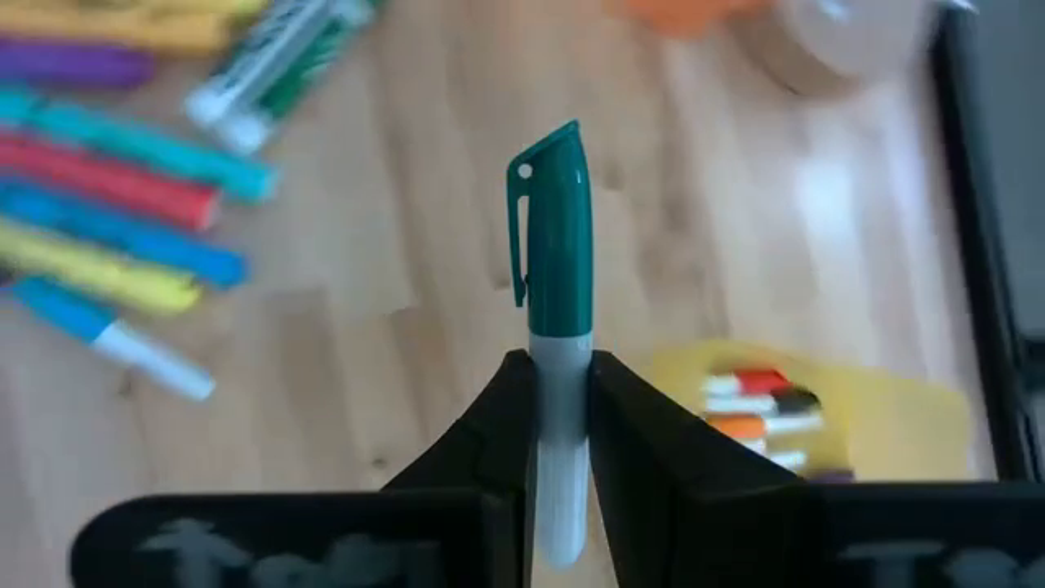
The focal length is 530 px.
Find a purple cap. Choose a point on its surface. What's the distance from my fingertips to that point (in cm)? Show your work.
Where the fingertips would meet: at (572, 381), depth: about 10.9 cm
Purple cap: at (41, 62), depth: about 22.1 cm
Forward = object depth - fingertip depth = 22.1 - 10.9 = 11.2 cm
Right of the fingertips: about -21.2 cm
Down from the fingertips: about -11.4 cm
Distance = sqrt(forward^2 + right^2 + down^2) = sqrt(11.2^2 + (-21.2)^2 + (-11.4)^2) = 26.5 cm
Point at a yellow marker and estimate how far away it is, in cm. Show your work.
Position in the image: (154, 288)
Edges: (90, 292), (103, 248)
Size in the image = sqrt((103 - 90)^2 + (292 - 248)^2) = 46 px
Physical size: about 2.0 cm
Distance = focal length * physical size / size in the image = 530 * 2.0 / 46 = 23.0 cm
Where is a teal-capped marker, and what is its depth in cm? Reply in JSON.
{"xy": [549, 165], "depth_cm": 9.2}
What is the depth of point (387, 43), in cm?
27.8
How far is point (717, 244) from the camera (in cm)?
33.5
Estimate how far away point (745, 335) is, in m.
0.338
